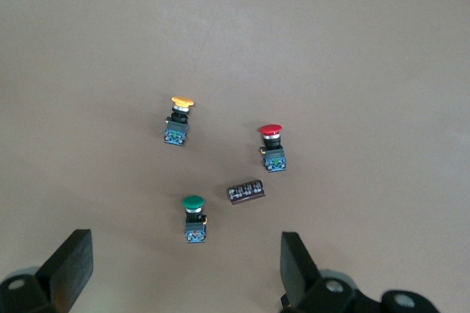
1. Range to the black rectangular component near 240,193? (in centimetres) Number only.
56.8
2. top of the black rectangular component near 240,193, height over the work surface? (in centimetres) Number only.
3.1
